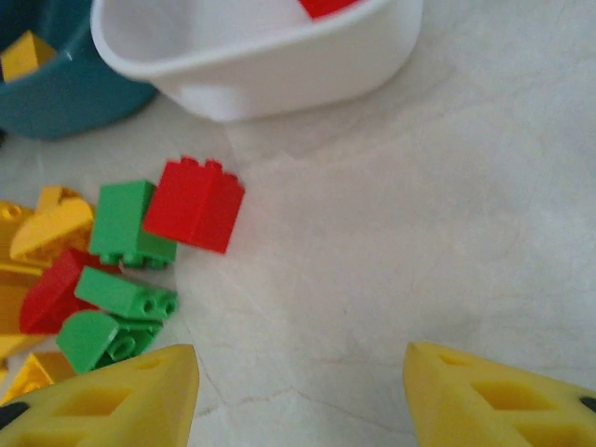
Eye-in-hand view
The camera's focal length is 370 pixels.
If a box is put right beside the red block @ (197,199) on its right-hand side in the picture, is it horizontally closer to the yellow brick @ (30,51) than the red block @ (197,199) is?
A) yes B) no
B
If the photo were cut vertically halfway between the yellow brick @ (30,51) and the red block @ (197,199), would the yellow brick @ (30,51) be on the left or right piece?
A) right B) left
B
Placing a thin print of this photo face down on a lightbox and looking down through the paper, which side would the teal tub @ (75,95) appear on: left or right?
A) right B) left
A
